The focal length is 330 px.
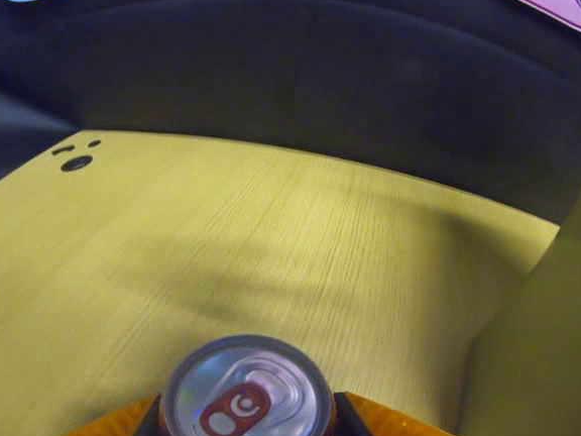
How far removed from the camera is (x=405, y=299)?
0.825 feet

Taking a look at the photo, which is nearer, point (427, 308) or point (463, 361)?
point (463, 361)

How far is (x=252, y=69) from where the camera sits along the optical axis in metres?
0.356

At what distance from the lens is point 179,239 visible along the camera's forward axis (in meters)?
0.296

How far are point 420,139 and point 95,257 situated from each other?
0.393 meters

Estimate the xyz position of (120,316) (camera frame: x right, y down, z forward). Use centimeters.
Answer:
(-13.1, 8.4, 21.7)

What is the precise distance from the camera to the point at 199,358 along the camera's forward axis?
9.0cm

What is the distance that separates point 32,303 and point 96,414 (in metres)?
0.140

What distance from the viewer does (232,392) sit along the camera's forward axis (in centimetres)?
8.3

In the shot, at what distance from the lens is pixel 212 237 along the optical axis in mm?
300

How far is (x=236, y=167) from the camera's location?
0.411 m

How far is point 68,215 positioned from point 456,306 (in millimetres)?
425

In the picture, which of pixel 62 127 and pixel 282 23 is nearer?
pixel 282 23

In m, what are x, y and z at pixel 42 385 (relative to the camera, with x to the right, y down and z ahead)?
(-0.177, 0.130, 0.153)

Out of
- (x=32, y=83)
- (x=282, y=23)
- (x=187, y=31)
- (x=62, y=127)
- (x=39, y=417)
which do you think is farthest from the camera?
(x=62, y=127)

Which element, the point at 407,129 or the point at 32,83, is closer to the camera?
the point at 407,129

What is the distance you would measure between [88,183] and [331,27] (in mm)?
372

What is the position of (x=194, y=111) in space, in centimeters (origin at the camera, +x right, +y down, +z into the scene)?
(-13.4, -18.2, 44.2)

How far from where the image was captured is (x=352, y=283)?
0.262 m

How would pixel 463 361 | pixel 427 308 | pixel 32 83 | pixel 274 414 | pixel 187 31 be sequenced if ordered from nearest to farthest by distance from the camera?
1. pixel 274 414
2. pixel 463 361
3. pixel 427 308
4. pixel 187 31
5. pixel 32 83

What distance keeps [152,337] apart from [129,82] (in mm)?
412

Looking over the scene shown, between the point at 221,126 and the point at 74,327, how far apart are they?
362 mm

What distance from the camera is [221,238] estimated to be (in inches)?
11.81
